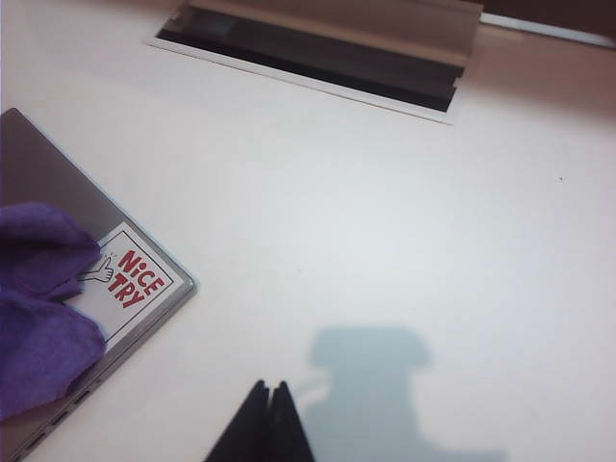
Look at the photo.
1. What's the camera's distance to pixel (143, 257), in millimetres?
Approx. 385 mm.
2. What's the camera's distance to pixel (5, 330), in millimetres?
Approx. 330 mm.
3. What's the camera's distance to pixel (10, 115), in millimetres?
Approx. 484 mm.
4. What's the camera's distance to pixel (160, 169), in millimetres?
Approx. 453 mm.
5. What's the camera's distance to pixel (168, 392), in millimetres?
Approx. 349 mm.
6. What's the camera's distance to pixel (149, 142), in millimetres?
Approx. 471 mm.
